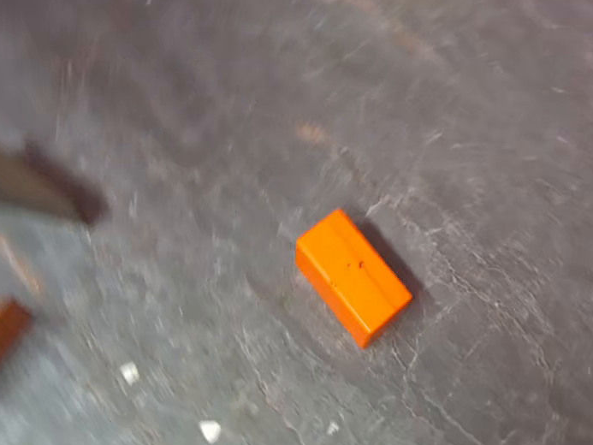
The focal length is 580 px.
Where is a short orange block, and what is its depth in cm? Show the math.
Position in the image: (358, 286)
Edges: (311, 228), (387, 322)
Size in the image = √((387 - 311)² + (322 - 228)²) = 121 px
Physical size ≈ 6.0 cm
Distance = focal length × physical size / size in the image = 580 × 6.0 / 121 = 28.8 cm
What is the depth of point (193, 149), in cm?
34.6
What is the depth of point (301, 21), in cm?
39.7
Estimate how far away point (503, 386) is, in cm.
30.7
